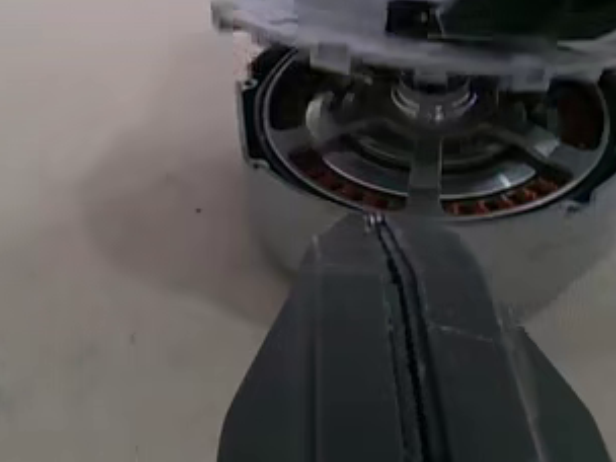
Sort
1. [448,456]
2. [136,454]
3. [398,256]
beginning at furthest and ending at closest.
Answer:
[136,454] > [398,256] > [448,456]

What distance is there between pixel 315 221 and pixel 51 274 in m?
0.052

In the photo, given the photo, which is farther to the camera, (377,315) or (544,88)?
(544,88)

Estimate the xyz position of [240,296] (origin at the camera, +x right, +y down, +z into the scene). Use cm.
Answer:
(-1.3, 1.2, 15.0)

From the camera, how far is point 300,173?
13.8cm

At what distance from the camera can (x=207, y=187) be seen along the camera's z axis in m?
0.171

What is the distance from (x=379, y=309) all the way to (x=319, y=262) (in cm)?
1.1

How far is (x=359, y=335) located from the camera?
69mm

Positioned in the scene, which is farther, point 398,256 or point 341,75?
point 341,75

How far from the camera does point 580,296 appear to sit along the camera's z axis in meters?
0.151

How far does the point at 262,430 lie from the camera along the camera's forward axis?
0.214 feet

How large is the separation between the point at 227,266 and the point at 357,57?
47 mm

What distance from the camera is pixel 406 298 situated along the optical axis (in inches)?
2.86

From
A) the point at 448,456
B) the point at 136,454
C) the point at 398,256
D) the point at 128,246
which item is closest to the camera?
the point at 448,456

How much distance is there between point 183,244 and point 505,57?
71mm

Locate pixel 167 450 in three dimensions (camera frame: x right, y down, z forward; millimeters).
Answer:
(-21, 33, 122)

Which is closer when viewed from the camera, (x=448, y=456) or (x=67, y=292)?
(x=448, y=456)

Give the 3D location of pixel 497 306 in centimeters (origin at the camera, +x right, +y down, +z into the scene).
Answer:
(1.7, 0.7, 7.3)

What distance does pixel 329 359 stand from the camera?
66 millimetres

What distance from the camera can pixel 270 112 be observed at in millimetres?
149

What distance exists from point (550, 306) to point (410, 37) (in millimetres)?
56

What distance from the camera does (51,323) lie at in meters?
0.142

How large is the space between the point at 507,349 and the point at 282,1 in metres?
0.107
